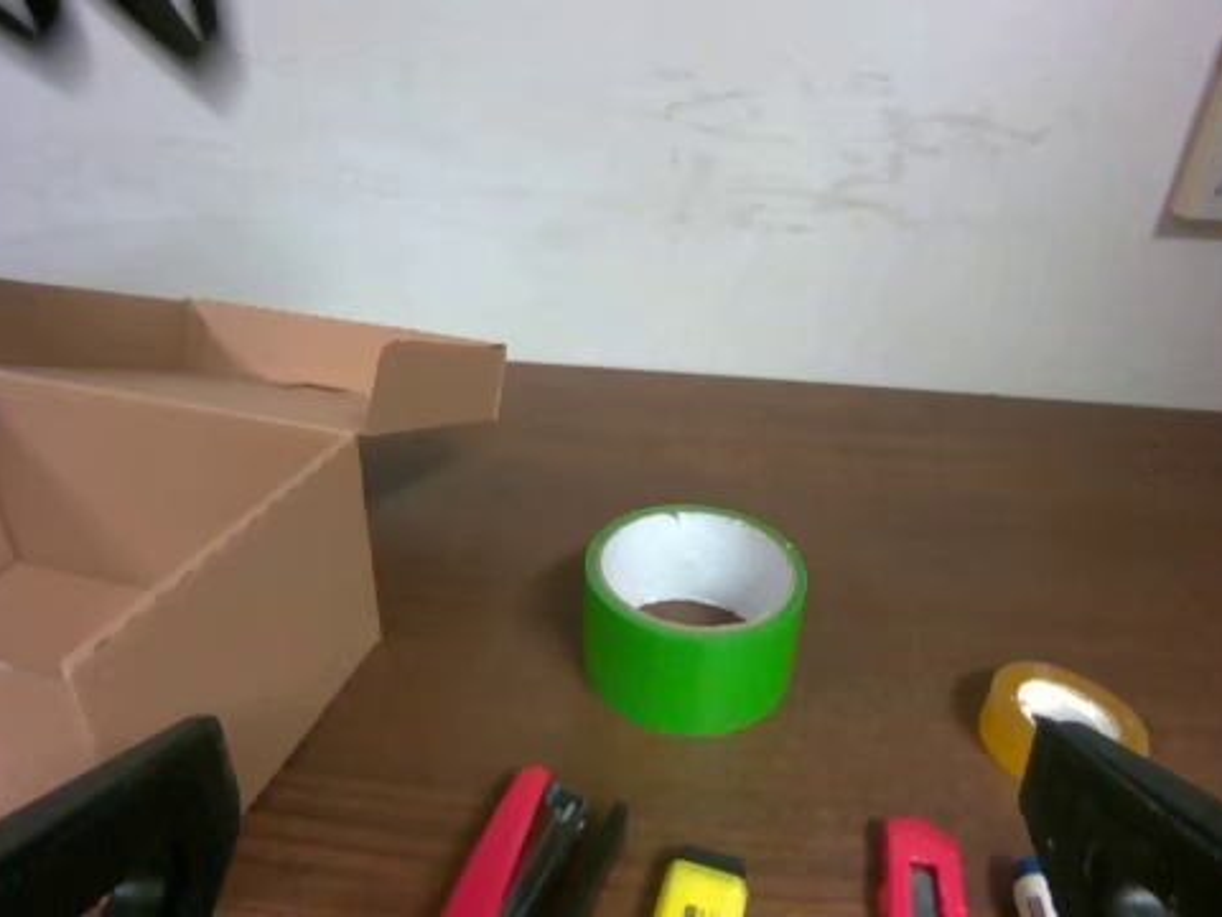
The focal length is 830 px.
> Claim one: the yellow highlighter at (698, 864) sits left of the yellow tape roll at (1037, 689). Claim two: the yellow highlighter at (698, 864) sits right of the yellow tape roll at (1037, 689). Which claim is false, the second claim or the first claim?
The second claim
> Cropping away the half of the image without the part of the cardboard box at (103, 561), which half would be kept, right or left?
Left
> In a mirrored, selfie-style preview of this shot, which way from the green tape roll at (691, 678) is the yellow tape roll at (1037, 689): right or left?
Left
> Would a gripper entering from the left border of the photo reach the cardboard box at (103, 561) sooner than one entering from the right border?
Yes
